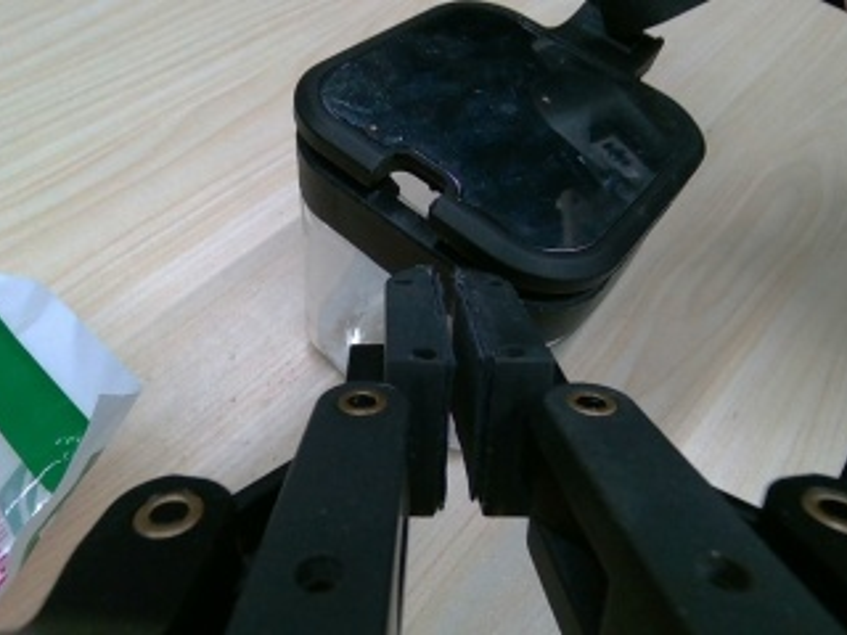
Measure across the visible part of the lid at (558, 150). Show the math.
Actual size ≈ 7.2 cm
Edge pixels: (388, 33), (654, 216)
Size in the image = √((654 − 388)² + (216 − 33)²) = 323 px
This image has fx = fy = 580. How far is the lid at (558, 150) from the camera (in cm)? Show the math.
Distance = focal length × actual size ÷ size in the image = 580 × 7.2 ÷ 323 = 12.9 cm
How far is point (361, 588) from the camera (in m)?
0.049
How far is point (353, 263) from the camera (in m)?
0.122
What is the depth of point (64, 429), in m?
0.099
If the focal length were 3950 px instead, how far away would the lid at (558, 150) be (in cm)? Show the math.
Distance = focal length × actual size ÷ size in the image = 3950 × 7.2 ÷ 323 = 88.0 cm
